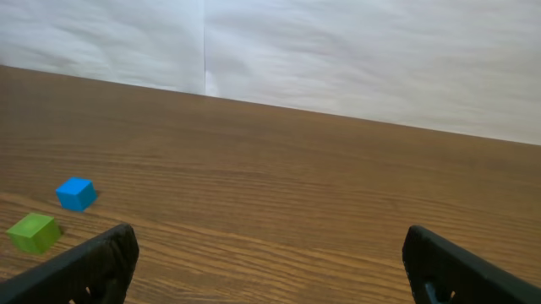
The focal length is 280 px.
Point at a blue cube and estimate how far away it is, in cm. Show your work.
Location: (76, 193)
Edges: (69, 179), (84, 209)
Apparent size = sqrt((84 - 69)**2 + (209 - 179)**2) = 34 px
Actual size ~ 4.1 cm
Distance = focal length * actual size / apparent size = 280 * 4.1 / 34 = 33.8 cm
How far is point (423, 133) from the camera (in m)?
0.591
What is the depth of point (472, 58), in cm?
52.3
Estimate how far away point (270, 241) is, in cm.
31.4
